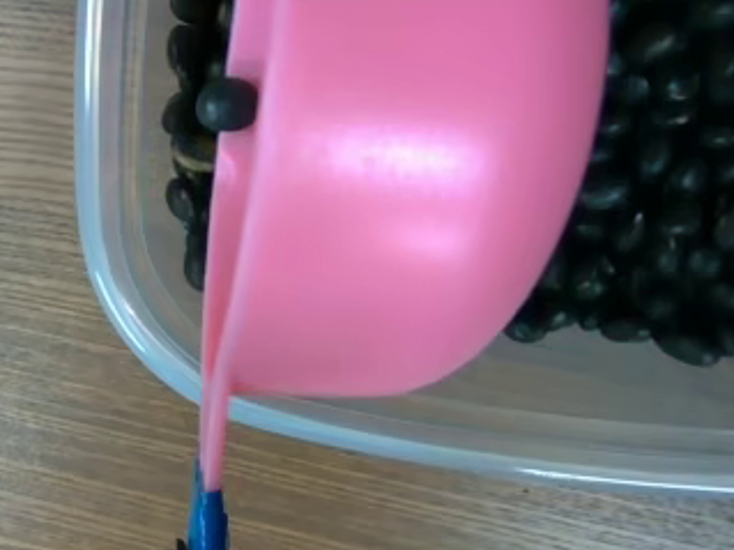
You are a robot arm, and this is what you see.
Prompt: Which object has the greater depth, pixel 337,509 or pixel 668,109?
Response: Pixel 337,509 is more distant.

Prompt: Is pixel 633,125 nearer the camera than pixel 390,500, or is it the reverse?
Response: The nearer one is pixel 633,125.

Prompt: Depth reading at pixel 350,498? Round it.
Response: Around 9 in.

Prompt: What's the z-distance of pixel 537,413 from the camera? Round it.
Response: Close to 9 in.

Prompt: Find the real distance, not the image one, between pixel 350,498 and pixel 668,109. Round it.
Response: I get 5 in.

